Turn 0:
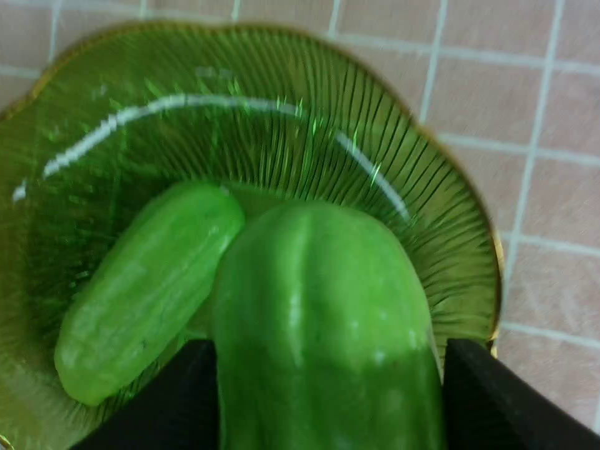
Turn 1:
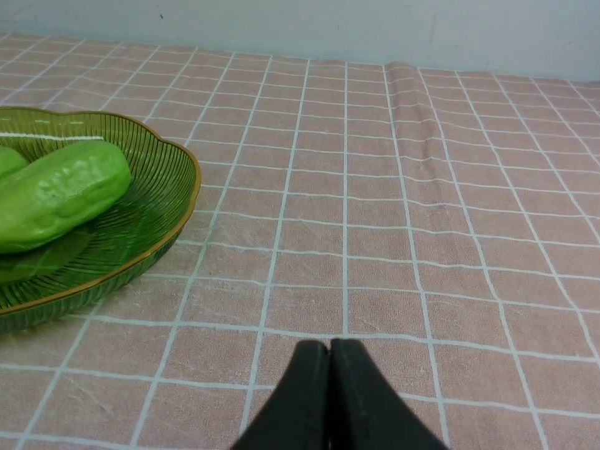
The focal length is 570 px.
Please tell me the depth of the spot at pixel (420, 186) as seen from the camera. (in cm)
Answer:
The estimated depth of the spot at pixel (420, 186) from the camera is 47.5 centimetres.
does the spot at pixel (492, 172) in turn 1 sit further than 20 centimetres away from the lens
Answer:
Yes
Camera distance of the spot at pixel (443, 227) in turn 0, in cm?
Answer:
The distance between the camera and the spot at pixel (443, 227) in turn 0 comes out to 24.7 centimetres.
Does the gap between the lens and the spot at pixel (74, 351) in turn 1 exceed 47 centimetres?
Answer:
No
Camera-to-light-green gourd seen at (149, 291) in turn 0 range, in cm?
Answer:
Judging by eye, the light-green gourd seen at (149, 291) in turn 0 is 25.1 centimetres from the camera.
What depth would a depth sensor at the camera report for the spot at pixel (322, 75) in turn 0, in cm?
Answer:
Seen from the camera, the spot at pixel (322, 75) in turn 0 lies at a depth of 26.1 centimetres.
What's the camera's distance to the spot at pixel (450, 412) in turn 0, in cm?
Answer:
Along the camera's viewing axis, the spot at pixel (450, 412) in turn 0 is 10.9 centimetres out.
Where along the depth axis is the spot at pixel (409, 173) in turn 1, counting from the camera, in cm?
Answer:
The camera depth at the spot at pixel (409, 173) in turn 1 is 49.5 centimetres.
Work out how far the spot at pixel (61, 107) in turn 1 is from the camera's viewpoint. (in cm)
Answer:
Looking through the camera, the spot at pixel (61, 107) in turn 1 is about 55.3 centimetres away.
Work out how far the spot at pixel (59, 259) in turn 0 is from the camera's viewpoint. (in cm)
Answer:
The range from the camera to the spot at pixel (59, 259) in turn 0 is 29.2 centimetres.
